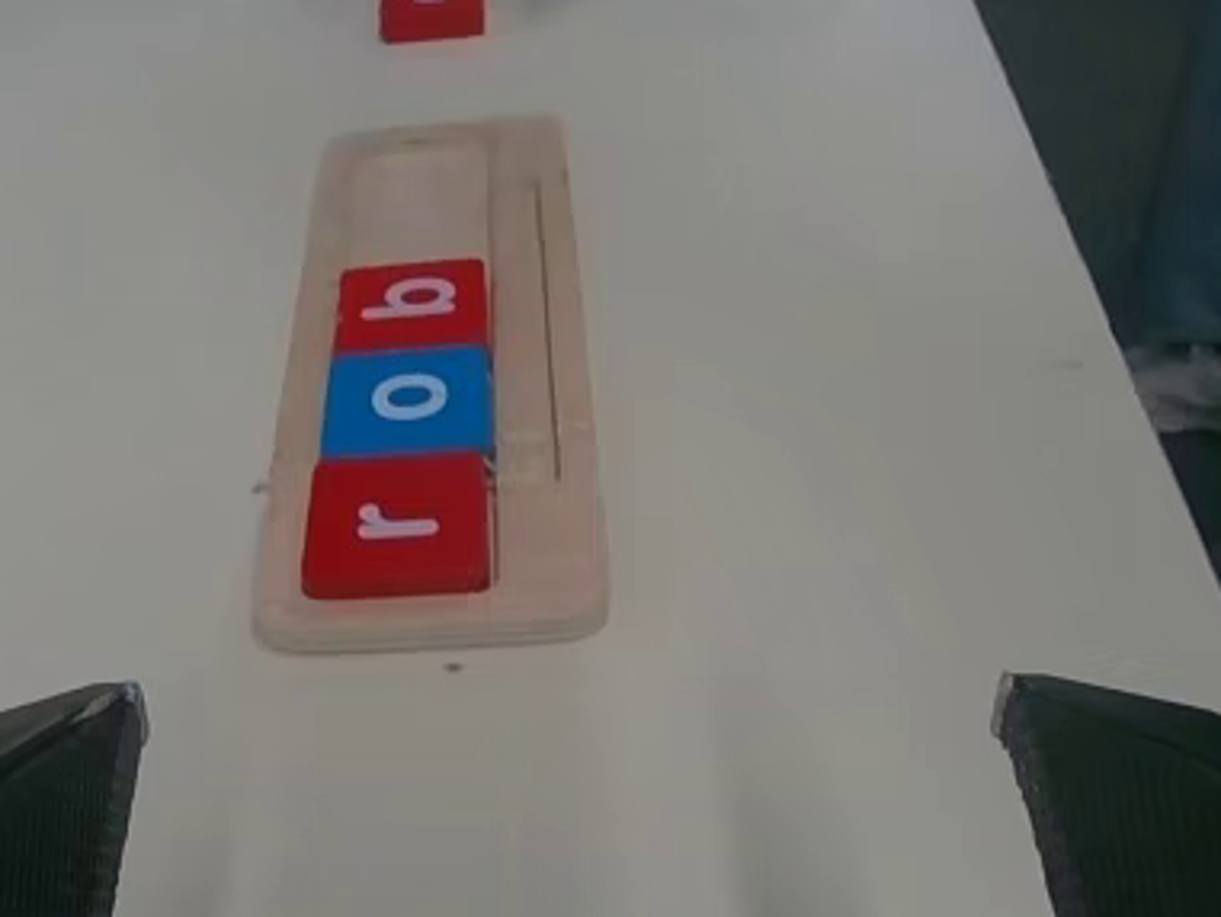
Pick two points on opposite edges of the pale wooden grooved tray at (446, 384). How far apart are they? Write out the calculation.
Real span ≈ 6.0 cm
Edges: (283, 394), (587, 377)
Span in the image = √((587 − 283)² + (394 − 377)²) = 304 px
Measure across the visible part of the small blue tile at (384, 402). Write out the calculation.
Real span ≈ 3.1 cm
Edges: (327, 404), (490, 400)
Span in the image = √((490 − 327)² + (404 − 400)²) = 163 px
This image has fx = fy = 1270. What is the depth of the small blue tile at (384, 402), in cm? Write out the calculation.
Distance = focal length × real span ÷ span in the image = 1270 × 3.1 ÷ 163 = 24.2 cm
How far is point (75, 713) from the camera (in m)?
0.092
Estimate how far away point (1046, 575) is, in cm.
20.7
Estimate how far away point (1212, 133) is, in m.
0.959
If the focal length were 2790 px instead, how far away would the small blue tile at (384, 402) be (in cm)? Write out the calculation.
Distance = focal length × real span ÷ span in the image = 2790 × 3.1 ÷ 163 = 53.1 cm
